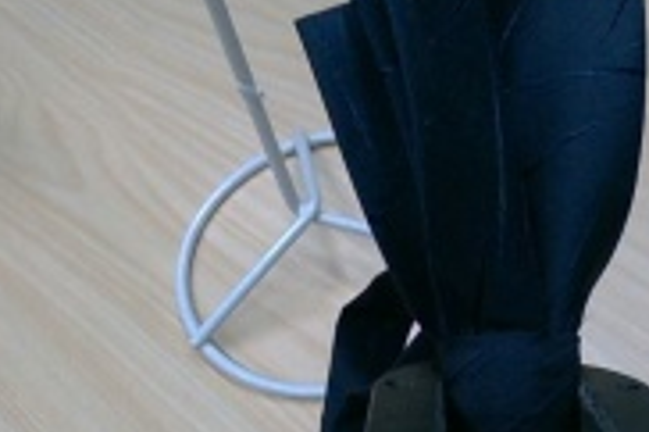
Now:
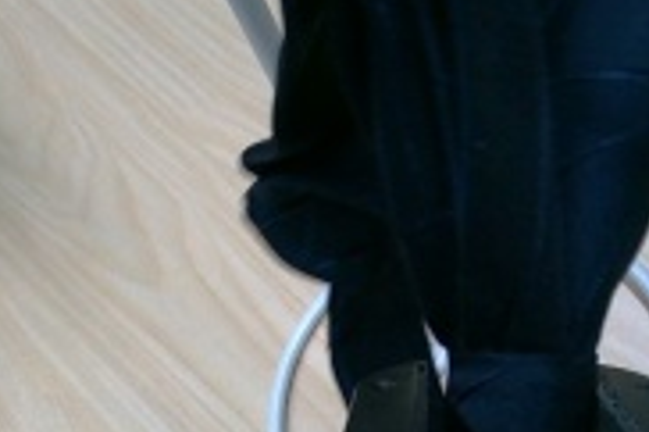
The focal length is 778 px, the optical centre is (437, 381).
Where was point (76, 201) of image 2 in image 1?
[5, 129]
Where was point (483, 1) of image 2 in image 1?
moved
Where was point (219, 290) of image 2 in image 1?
[133, 191]
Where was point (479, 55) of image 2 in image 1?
moved
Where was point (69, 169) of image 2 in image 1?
out of view
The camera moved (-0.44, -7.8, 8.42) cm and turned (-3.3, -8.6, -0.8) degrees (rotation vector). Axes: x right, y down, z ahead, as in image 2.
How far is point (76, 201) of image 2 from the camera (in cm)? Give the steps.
Same point in image 1: (5, 129)
Lens distortion: small
Corrected for the turn = (5, 129) rotated by (3.3, 8.6, 0.8) degrees = (144, 92)
Disparity in y = 92 − 201 = -109 px
Pixels from centre = 92 − 381 = -289 px
Depth = (focal length × move down − pixels from centre × move ahead) ÷ disparity = (778 × (-7.8) − (-289) × 8.42) ÷ (-109) = (-6068.4 − (-2433.38)) ÷ (-109) = -3635.02 ÷ (-109) = 33.3 cm
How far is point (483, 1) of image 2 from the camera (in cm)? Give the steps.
Same point in image 1: it moved, so can't triangulate
Depth by eye ≈ 8.4 cm
